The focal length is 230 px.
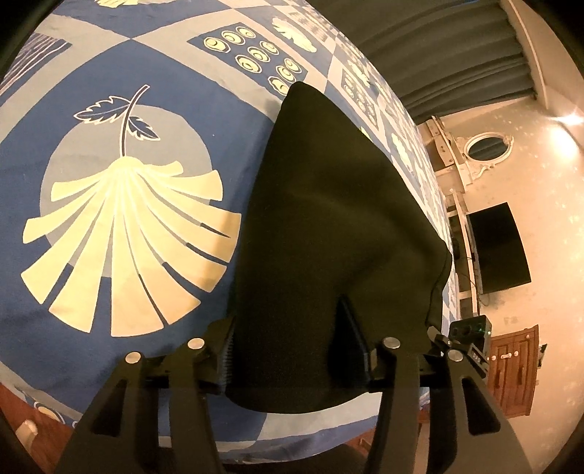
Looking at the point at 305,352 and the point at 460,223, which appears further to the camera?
the point at 460,223

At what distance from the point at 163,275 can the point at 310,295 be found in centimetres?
7.6

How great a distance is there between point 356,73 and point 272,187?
2.341ft

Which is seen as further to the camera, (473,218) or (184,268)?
(473,218)

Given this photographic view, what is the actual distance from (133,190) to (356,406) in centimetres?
26.1

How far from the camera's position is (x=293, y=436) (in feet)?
0.407

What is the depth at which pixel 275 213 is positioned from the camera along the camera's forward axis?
0.126m

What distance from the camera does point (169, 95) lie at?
0.122m

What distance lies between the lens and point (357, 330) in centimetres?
8.7

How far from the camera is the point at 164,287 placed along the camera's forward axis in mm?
100

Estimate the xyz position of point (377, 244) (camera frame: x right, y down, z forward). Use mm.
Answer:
(67, 0, 168)

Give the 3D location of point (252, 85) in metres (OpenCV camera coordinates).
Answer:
(-0.042, -0.163, 0.187)

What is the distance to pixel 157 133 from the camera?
0.367 feet

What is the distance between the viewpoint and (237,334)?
0.308 ft

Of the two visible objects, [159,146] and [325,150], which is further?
[325,150]

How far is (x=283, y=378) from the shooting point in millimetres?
86

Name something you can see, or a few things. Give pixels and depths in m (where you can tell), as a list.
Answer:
- blue patterned bedspread (110, 109)
- pants (329, 226): 0.136 m

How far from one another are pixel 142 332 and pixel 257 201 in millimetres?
99
